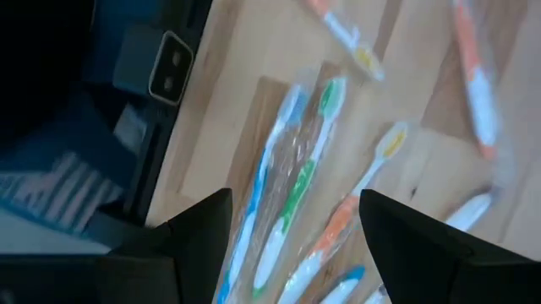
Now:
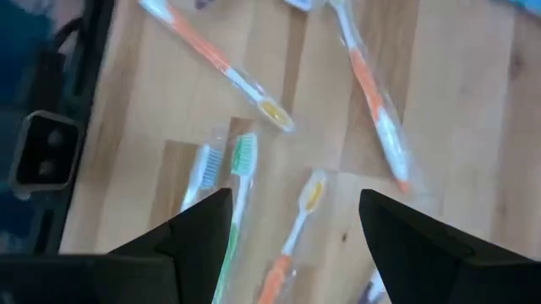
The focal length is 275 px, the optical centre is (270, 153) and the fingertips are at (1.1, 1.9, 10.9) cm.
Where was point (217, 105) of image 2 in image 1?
[310, 48]
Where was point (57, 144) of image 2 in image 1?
[177, 65]
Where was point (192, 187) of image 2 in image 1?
[280, 120]
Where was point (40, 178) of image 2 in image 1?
[163, 92]
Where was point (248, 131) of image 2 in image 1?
[337, 75]
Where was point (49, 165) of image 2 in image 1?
[170, 83]
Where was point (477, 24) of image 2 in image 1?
out of view
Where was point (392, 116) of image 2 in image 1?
[488, 76]
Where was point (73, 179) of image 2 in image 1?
[180, 100]
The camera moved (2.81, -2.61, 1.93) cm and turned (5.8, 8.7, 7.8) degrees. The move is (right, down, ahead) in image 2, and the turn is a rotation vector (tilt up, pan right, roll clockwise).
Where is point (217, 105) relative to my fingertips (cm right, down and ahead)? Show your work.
Match in image 1: (310, 48)
Lens distortion: small
Corrected for the turn = (310, 48) rotated by (-5.8, -8.7, -7.8) degrees = (255, 78)
Disparity in x = 255 − 217 = 38 px
Pixels from centre = 255 − 270 = -15 px
Depth = (focal length × move right − pixels from centre × move ahead) / disparity = (275 × 2.81 − (-15) × 1.93) / 38 = (772.75 − (-28.95)) / 38 = 801.7 / 38 = 21.1 cm
Right of the camera = (x − centre x) × depth / focal length = (217 − 270) × 21.1 / 275 = -4.1 cm
Down from the camera = (y − centre y) × depth / focal length = (105 − 153) × 21.1 / 275 = -3.7 cm
From the fingertips = (right, down, depth) − fingertips = (-4.1, -3.7, 21.1) − (1.1, 1.9, 10.9) = (-5.2, -5.6, 10.2) cm
Between the fingers? no
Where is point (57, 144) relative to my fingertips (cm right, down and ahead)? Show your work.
Match in image 1: (177, 65)
Lens distortion: small
Corrected for the turn = (177, 65) rotated by (-5.8, -8.7, -7.8) degrees = (121, 107)
Disparity in x = 121 − 57 = 64 px
Pixels from centre = 121 − 270 = -149 px
Depth = (focal length × move right − pixels from centre × move ahead) / disparity = (275 × 2.81 − (-149) × 1.93) / 64 = (772.75 − (-287.57)) / 64 = 1060.32 / 64 = 16.6 cm
Right of the camera = (x − centre x) × depth / focal length = (57 − 270) × 16.6 / 275 = -12.9 cm
Down from the camera = (y − centre y) × depth / focal length = (144 − 153) × 16.6 / 275 = -0.5 cm
From the fingertips = (right, down, depth) − fingertips = (-12.9, -0.5, 16.6) − (1.1, 1.9, 10.9) = (-14.0, -2.4, 5.7) cm
Between the fingers? no
